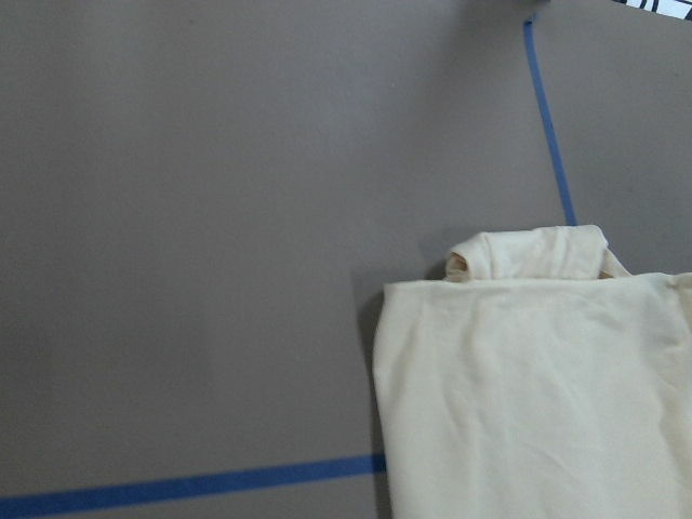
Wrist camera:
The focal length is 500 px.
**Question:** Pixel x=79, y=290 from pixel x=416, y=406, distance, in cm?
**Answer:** 18.9

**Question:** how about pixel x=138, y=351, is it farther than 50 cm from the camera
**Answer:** No

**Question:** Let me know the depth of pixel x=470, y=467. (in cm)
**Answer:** 28.2

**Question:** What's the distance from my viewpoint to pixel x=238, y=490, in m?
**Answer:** 0.246

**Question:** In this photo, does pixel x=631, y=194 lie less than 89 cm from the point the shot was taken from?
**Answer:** Yes

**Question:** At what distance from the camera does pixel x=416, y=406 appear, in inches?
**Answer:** 11.3

